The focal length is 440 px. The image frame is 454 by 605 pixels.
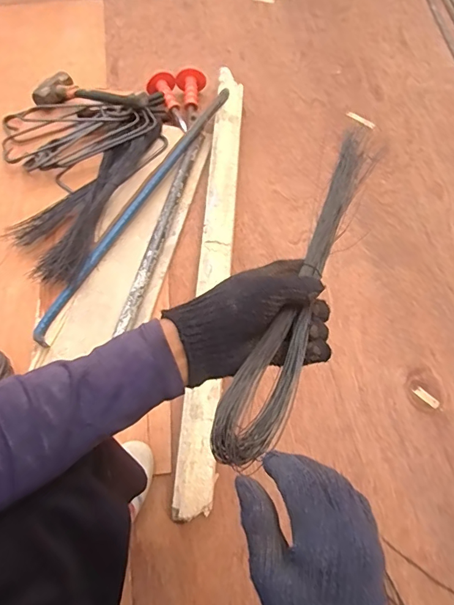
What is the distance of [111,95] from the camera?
108.0 centimetres

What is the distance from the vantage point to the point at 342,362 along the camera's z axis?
831mm

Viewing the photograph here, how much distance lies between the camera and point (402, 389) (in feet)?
2.769

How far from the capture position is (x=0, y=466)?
30.3 cm

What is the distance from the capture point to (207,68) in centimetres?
123.7

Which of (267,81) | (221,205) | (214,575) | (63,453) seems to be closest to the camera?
(63,453)

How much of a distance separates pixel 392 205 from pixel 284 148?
0.309 m

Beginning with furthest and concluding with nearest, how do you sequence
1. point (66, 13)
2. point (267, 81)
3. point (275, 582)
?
point (66, 13) → point (267, 81) → point (275, 582)

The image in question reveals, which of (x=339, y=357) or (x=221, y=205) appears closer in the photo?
(x=339, y=357)

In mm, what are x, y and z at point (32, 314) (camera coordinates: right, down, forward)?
(-394, 24, 899)

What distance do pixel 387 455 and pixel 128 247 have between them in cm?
65.5

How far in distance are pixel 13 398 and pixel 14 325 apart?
0.645 metres

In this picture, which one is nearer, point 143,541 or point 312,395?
point 143,541

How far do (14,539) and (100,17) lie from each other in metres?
1.473

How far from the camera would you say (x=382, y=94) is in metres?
1.228

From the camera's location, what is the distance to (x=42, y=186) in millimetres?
1048

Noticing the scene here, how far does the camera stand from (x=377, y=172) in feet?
3.431

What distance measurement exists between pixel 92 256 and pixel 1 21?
38.26 inches

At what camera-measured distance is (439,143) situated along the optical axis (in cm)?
113.6

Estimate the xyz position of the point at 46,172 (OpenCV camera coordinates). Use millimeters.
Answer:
(-426, -307, 1045)

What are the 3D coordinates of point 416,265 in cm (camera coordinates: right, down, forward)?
(40.9, -8.0, 95.8)

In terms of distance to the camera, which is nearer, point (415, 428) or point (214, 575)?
point (214, 575)

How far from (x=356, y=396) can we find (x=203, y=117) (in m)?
0.752
